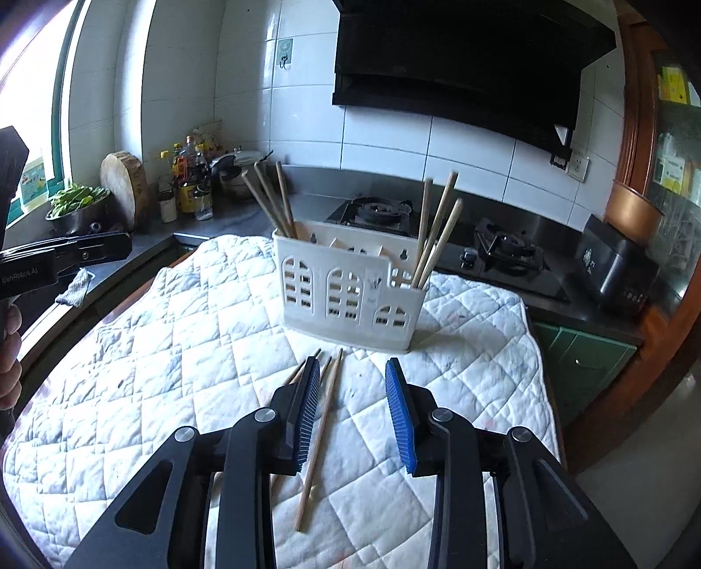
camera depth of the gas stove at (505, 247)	70.1cm
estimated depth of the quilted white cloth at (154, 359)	30.2cm
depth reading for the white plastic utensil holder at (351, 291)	32.1cm
